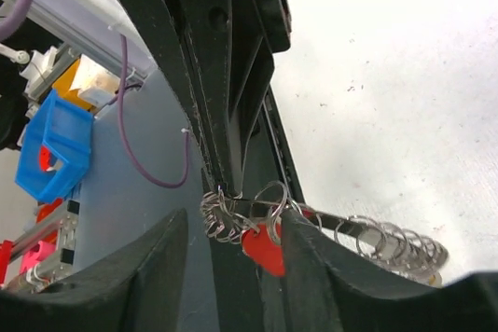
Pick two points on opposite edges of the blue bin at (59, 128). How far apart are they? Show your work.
True size: about 24.4 cm
Edge pixels: (28, 192), (82, 109)
Size in the image = sqrt((82 - 28)^2 + (192 - 109)^2) = 99 px
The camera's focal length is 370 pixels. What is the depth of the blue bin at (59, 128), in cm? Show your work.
Depth = focal length * true size / size in the image = 370 * 24.4 / 99 = 91.2 cm
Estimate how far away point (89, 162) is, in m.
0.894
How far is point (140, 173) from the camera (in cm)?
72.8
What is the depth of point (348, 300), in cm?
6.4
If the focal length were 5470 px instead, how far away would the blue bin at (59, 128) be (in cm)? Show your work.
Depth = focal length * true size / size in the image = 5470 * 24.4 / 99 = 1348.2 cm
